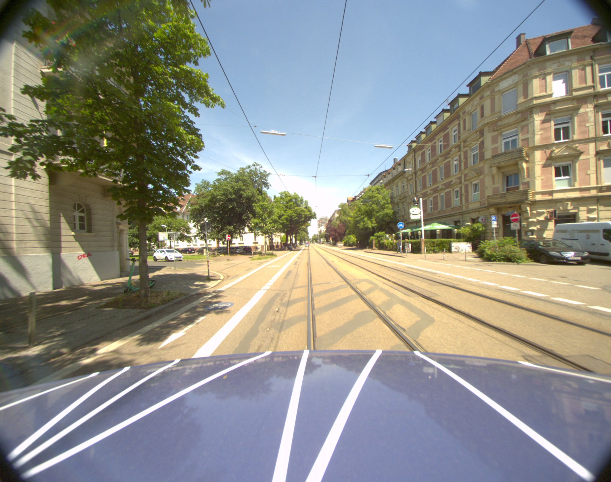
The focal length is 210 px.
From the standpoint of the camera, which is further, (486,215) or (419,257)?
(486,215)

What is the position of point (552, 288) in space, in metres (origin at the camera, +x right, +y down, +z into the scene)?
(8.14, 1.49, 7.11)

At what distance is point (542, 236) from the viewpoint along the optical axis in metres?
17.2

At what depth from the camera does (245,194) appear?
28093mm

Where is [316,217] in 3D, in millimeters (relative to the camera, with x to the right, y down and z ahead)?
(2130, -5449, 44914)

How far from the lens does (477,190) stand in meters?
22.1

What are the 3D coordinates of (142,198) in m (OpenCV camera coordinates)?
(-4.82, -1.31, 6.31)

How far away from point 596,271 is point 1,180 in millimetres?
23365

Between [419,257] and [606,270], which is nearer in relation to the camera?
[606,270]

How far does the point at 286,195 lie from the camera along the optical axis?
150 feet

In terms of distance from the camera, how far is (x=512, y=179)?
19.0m

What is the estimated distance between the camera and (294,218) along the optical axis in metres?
41.5

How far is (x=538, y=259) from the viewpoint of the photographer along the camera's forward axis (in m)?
13.2

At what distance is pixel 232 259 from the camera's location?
80.1ft

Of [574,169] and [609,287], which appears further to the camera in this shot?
[574,169]

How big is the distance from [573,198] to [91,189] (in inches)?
1206

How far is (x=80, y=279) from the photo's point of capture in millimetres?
8645

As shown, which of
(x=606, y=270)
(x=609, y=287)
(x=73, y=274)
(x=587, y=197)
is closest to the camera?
(x=609, y=287)

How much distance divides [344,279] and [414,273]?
12.9 ft

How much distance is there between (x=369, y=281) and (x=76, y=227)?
12.3m

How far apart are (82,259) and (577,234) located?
26873 millimetres

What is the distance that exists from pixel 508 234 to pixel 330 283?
19977mm

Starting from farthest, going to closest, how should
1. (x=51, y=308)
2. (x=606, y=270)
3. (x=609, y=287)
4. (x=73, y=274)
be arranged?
(x=606, y=270) > (x=73, y=274) > (x=609, y=287) > (x=51, y=308)
